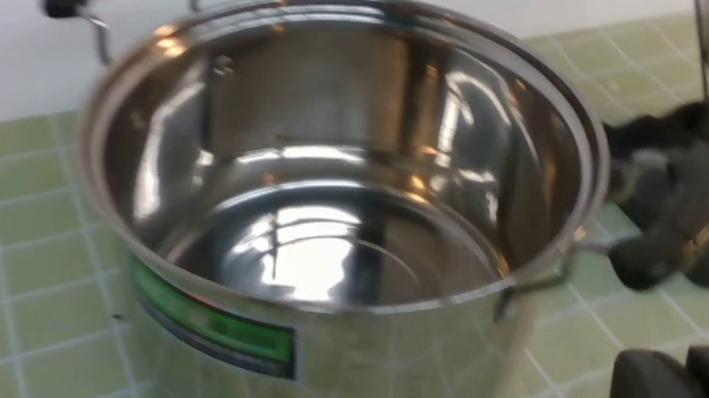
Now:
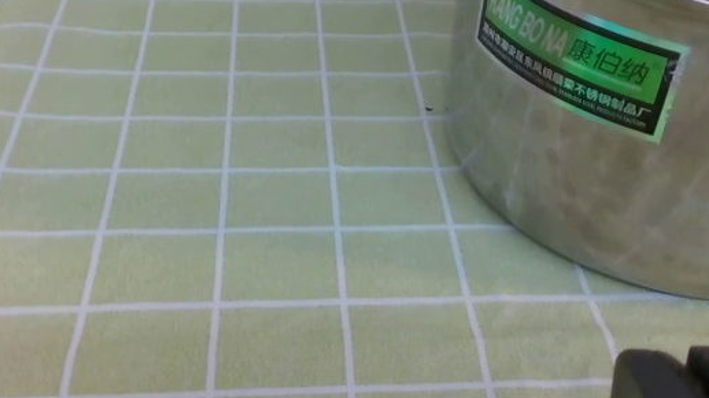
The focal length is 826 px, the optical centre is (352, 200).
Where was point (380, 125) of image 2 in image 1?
[71, 350]
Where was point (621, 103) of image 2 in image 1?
[263, 361]
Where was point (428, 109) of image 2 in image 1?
[116, 316]
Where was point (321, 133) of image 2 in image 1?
[12, 378]
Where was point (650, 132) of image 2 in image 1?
[292, 378]
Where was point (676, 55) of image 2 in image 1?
[294, 330]
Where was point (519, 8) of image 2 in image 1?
[160, 289]
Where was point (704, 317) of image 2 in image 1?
out of view
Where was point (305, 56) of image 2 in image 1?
out of view
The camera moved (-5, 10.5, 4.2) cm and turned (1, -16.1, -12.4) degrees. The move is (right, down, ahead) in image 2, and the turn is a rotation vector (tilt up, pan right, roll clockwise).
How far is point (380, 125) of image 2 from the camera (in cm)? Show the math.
Match in image 1: (71, 350)
Lens distortion: small
Corrected for the turn = (71, 350) rotated by (-1, 16.1, 12.4) degrees = (286, 320)
Parallax in y = 320 - 125 = 195 px
Pixels from centre = 320 - 200 = 120 px
Depth = (focal length * move down - pixels from centre * move ahead) / parallax = (826 * 10.5 - 120 * 4.2) / 195 = (8673 - 504) / 195 = 8169 / 195 = 41.9 cm
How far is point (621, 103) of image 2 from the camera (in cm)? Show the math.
Match in image 1: (263, 361)
Lens distortion: small
Corrected for the turn = (263, 361) rotated by (-1, 16.1, 12.4) degrees = (460, 379)
Parallax in y = 379 - 103 = 276 px
Pixels from centre = 379 - 200 = 179 px
Depth = (focal length * move down - pixels from centre * move ahead) / parallax = (826 * 10.5 - 179 * 4.2) / 276 = (8673 - 751.8) / 276 = 7921.2 / 276 = 28.7 cm
